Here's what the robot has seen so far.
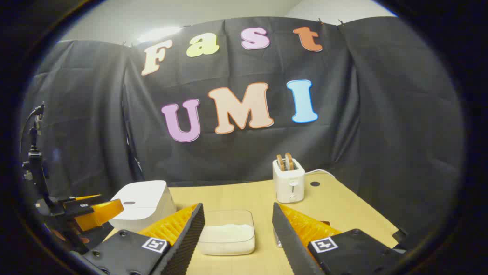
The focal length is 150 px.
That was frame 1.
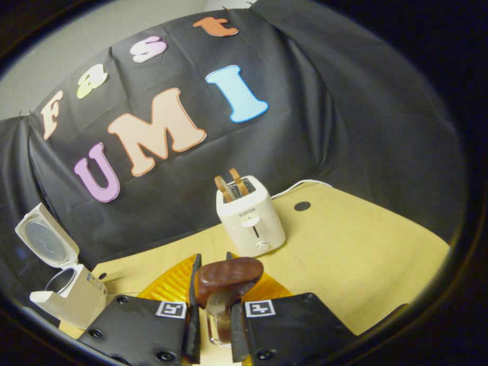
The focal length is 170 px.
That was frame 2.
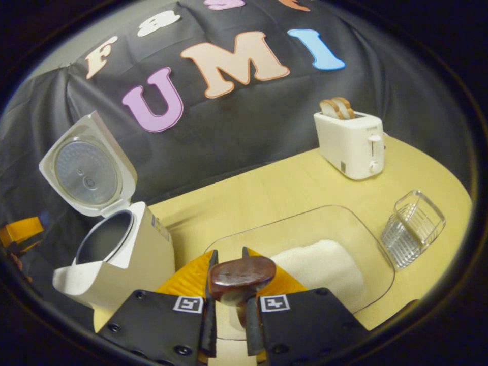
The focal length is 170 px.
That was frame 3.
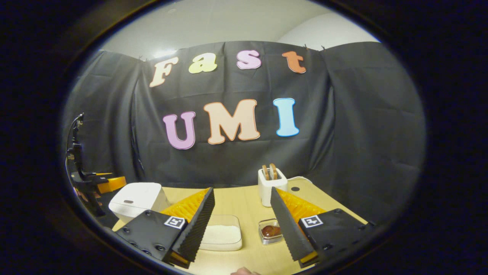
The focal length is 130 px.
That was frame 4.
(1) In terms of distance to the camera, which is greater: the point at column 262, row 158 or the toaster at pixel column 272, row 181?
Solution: the point at column 262, row 158
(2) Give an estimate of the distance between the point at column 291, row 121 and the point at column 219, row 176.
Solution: 71.3 centimetres
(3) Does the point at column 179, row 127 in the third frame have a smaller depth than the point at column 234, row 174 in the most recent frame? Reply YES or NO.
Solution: YES
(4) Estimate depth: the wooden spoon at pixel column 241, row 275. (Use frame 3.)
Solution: 7.4 centimetres
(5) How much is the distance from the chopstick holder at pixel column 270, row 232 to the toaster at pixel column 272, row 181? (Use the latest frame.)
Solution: 28.6 centimetres
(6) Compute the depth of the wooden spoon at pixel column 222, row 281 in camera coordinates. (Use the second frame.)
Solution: 6.3 centimetres
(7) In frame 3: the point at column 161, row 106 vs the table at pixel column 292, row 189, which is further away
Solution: the point at column 161, row 106
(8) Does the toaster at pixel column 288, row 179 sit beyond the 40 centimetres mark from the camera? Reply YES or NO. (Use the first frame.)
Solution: YES
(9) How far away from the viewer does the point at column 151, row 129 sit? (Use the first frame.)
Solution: 87.7 centimetres
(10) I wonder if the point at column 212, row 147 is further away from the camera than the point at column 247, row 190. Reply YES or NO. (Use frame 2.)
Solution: YES
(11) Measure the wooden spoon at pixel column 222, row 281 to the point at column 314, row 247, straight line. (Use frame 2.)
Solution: 35.5 centimetres
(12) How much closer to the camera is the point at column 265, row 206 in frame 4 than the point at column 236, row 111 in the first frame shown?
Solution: 37.2 centimetres
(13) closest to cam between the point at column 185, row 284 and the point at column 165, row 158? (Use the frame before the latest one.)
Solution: the point at column 185, row 284
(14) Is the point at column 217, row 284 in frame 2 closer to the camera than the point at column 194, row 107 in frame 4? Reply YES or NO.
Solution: YES
